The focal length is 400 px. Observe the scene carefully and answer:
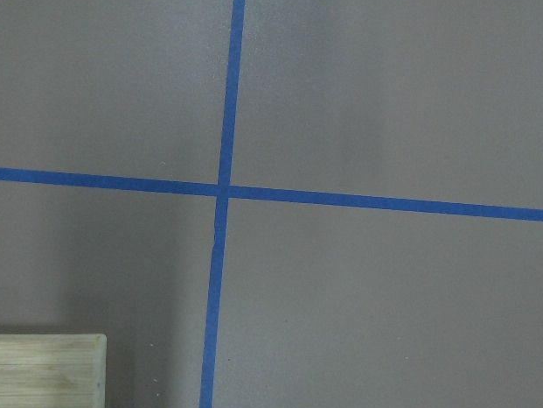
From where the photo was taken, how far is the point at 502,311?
1.157ft

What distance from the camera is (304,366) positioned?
0.337 metres

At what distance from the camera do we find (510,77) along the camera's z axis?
1.176 ft

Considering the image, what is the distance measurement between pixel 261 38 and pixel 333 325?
0.816ft

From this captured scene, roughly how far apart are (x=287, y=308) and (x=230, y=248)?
0.069 meters

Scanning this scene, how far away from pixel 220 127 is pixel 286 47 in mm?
88

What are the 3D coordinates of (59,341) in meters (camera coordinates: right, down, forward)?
(-0.160, 0.103, 0.304)

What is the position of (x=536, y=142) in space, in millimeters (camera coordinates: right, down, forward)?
(236, -55, 359)

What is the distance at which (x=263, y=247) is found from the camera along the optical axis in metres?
0.336

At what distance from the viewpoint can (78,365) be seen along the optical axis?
0.304 meters

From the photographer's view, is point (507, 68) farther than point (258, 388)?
Yes

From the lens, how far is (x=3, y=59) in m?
0.322

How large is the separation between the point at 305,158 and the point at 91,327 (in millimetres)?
221

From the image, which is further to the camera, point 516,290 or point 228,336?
point 516,290

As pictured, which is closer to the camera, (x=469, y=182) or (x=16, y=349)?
(x=16, y=349)

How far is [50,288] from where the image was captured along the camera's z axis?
321mm

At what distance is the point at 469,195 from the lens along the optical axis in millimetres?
353

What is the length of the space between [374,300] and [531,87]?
237 mm

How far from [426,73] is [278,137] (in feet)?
0.466

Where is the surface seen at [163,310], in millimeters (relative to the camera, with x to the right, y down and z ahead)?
(-88, 86, 328)

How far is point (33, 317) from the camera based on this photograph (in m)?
0.319
